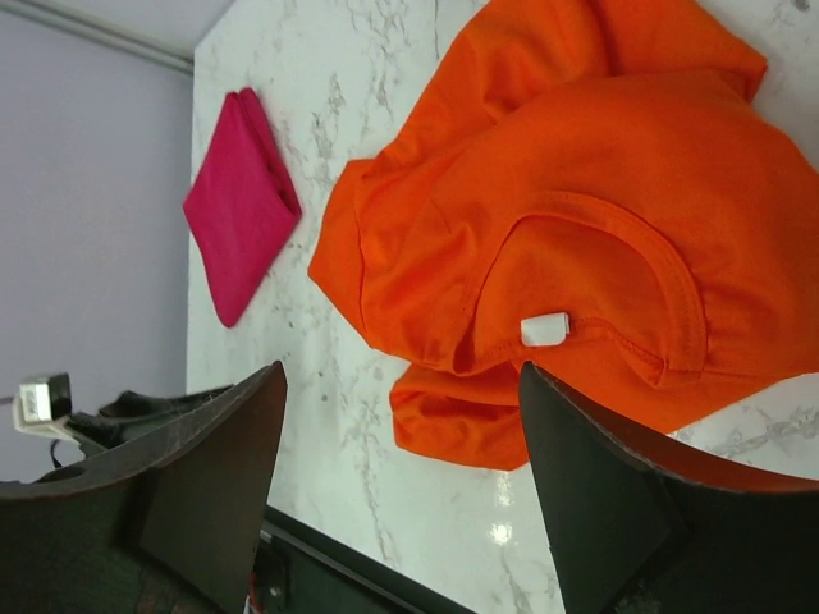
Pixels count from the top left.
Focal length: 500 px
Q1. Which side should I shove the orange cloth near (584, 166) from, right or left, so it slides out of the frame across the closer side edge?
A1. left

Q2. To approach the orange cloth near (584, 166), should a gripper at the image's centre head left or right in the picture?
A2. right

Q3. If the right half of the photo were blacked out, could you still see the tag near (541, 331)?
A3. no

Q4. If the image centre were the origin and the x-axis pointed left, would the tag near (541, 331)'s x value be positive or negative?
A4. negative

